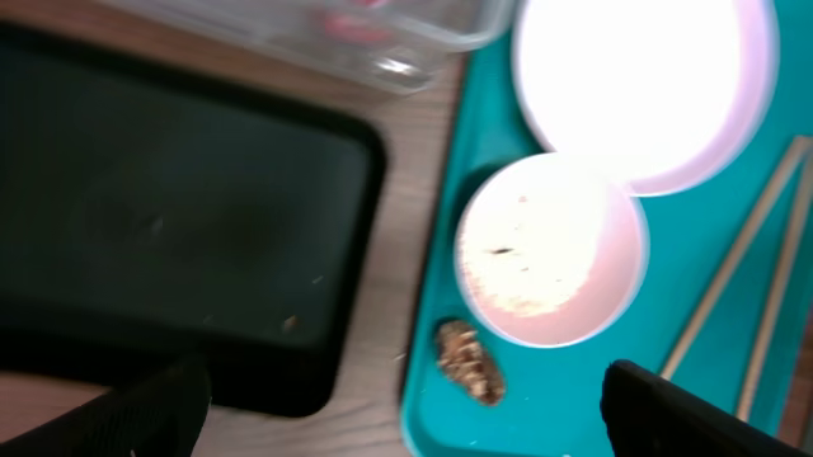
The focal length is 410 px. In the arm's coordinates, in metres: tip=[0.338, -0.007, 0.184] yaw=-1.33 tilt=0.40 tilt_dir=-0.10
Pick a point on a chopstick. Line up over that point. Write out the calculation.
Chopstick: pixel (695, 321)
Spot straight below the gripper: (366, 256)
Offset right in the image ≈ 0.256 m
Offset up in the image ≈ -0.054 m
Image right, in the arm's axes = (cos(yaw), sin(yaw)) = (cos(-1.33), sin(-1.33)) = (0.238, -0.971)
Image up, in the arm's axes = (-sin(yaw), cos(yaw)) = (0.971, 0.238)
Move = offset right × image right + offset up × image up = 0.256 × (0.238, -0.971) + (-0.054) × (0.971, 0.238) = (0.008, -0.261) m
Goal = tip + move = (0.338, -0.007) + (0.008, -0.261) = (0.346, -0.268) m
Length of the move = √(0.008² + (-0.261)²) = 0.261 m
Lined up before moving (within 0.02 m)? 0.261 ≥ 0.02, so no
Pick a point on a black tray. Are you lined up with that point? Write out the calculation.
Black tray: pixel (191, 184)
Spot straight below the gripper: (366, 256)
Offset right in the image ≈ -0.112 m
Offset up in the image ≈ 0.047 m
Image right, in the arm's axes = (cos(yaw), sin(yaw)) = (cos(-1.33), sin(-1.33)) = (0.238, -0.971)
Image up, in the arm's axes = (-sin(yaw), cos(yaw)) = (0.971, 0.238)
Move = offset right × image right + offset up × image up = -0.112 × (0.238, -0.971) + 0.047 × (0.971, 0.238) = (0.019, 0.120) m
Goal = tip + move = (0.338, -0.007) + (0.019, 0.120) = (0.357, 0.113) m
Length of the move = √(0.019² + 0.120²) = 0.121 m
Lined up (within 0.02 m)? 0.121 ≥ 0.02, so no
